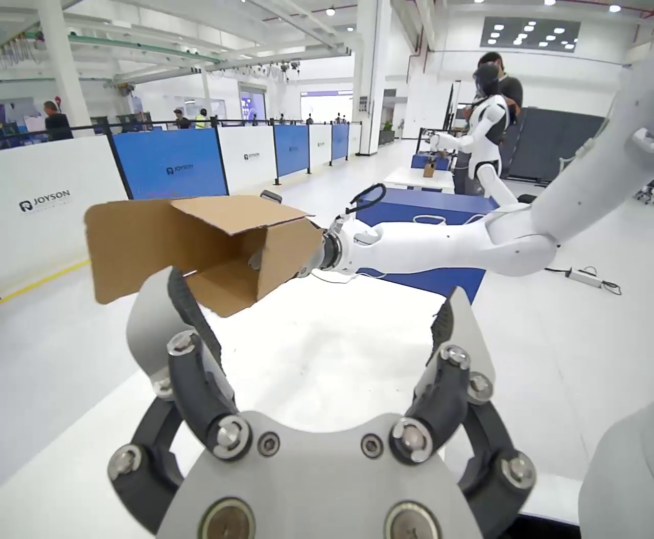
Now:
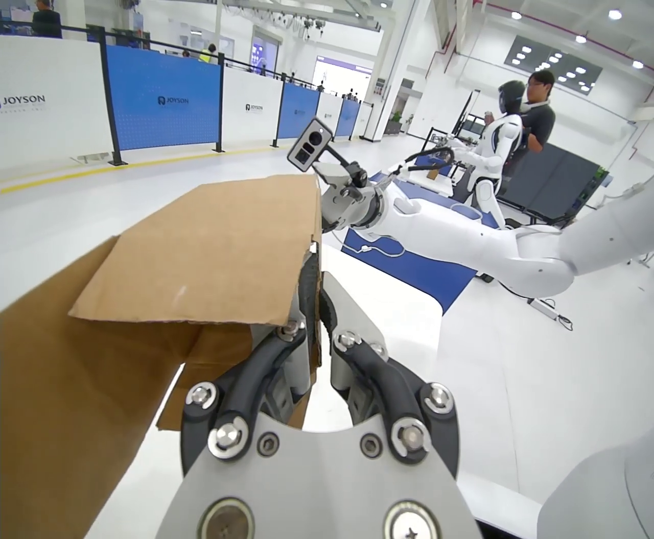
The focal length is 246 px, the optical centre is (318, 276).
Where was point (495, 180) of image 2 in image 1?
[495, 162]
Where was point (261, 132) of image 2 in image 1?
[262, 175]
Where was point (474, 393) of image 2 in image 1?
[525, 385]
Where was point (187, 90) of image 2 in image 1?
[190, 156]
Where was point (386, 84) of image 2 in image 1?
[369, 100]
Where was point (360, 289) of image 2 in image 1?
[366, 303]
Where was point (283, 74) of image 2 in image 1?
[271, 119]
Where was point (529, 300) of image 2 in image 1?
[567, 273]
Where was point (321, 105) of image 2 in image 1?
[312, 137]
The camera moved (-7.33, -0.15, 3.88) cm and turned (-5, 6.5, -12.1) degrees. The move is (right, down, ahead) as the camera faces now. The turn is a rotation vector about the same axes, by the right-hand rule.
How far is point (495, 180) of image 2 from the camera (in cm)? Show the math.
In image 1: (495, 162)
Lens distortion: too large to triangulate
Depth by eye ≈ 202.4 cm
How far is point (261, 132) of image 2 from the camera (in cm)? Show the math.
In image 1: (262, 175)
Lens distortion: small
Corrected for the turn = (262, 175) rotated by (5, -6.5, 12.1) degrees = (256, 132)
Shift in x = 256 - 261 = -5 px, too small to triangulate
Depth by eye ≈ 386.1 cm
